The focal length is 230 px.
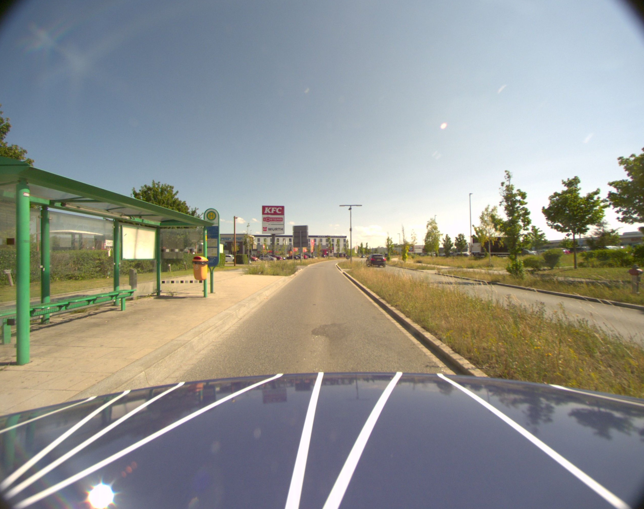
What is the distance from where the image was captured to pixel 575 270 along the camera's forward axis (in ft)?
52.2

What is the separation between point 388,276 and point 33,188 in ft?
40.4

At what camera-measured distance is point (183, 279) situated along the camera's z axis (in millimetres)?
12764

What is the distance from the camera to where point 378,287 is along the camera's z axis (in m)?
8.52

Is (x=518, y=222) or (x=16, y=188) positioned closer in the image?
(x=16, y=188)

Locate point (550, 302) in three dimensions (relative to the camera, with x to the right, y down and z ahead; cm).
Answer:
(801, 169, 810)

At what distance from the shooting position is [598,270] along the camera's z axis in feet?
48.8

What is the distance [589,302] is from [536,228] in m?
47.5

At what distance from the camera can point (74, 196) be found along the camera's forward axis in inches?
130

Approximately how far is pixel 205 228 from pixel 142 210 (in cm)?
269

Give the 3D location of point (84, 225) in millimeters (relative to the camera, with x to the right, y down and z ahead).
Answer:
(-5268, -646, 5127)

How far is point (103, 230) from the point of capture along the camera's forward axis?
5547 mm

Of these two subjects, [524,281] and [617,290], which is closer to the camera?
[617,290]

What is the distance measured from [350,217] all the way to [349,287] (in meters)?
16.4

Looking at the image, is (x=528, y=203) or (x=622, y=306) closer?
(x=622, y=306)

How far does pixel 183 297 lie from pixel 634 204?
21415 mm

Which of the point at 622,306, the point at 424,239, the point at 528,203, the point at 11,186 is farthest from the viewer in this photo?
the point at 424,239

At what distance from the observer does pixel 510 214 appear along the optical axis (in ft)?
41.2

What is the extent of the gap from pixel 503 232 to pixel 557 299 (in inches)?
202

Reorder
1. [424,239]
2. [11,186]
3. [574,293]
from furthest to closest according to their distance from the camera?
1. [424,239]
2. [574,293]
3. [11,186]

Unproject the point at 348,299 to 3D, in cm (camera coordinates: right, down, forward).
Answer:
(95, 163, 843)

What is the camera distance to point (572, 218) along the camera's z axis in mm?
15278

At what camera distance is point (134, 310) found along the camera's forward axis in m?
6.06
